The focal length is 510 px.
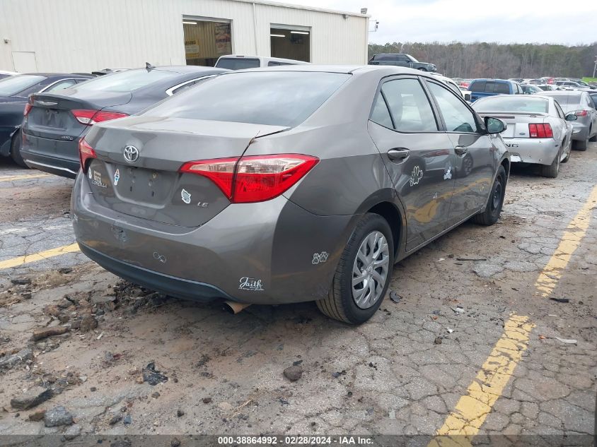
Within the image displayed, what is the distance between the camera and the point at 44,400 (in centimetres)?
249

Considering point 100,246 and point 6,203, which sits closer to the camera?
point 100,246

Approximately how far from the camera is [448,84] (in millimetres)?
4772

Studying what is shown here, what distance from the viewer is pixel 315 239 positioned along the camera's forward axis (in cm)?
270

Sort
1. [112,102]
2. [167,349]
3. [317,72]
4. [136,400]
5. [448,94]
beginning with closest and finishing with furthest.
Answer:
[136,400], [167,349], [317,72], [448,94], [112,102]

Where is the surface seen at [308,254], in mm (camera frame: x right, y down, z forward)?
(51, 165, 2697)

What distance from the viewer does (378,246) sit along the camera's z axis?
3273mm

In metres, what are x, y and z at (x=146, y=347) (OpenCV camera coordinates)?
(-0.90, 0.73, 2.99)

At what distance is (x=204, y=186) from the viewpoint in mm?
2577

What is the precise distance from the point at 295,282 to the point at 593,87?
51493 millimetres

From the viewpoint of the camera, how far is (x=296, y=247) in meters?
2.63

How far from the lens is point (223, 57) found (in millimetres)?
12642

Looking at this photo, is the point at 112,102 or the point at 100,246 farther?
the point at 112,102

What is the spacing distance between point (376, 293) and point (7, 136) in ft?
23.1

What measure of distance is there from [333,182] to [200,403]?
133 cm

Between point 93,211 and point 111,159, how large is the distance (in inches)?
13.8

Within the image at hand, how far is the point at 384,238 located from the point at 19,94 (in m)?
7.24

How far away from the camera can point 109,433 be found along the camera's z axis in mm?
2299

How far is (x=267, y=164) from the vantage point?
2525mm

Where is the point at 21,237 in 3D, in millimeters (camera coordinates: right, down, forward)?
(-2606, 133, 4787)

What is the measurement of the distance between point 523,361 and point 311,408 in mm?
1340

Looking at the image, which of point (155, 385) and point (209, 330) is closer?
point (155, 385)

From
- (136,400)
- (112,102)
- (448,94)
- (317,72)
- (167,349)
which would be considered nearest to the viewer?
(136,400)
